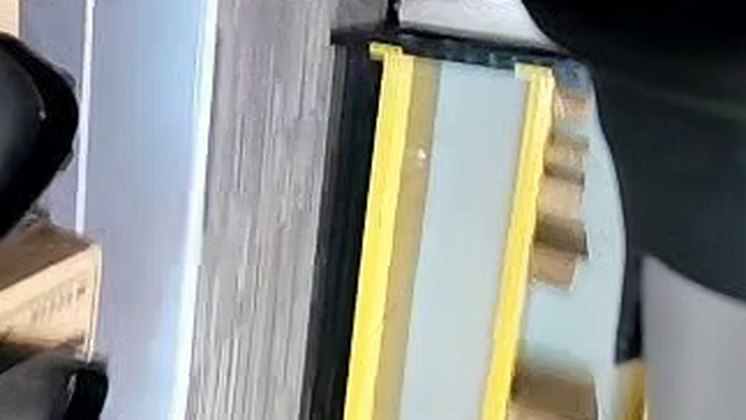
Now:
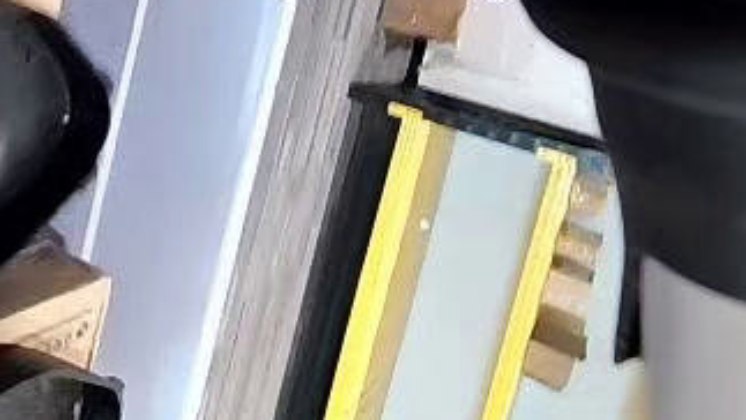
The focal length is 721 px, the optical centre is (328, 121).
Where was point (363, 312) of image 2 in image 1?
[382, 245]
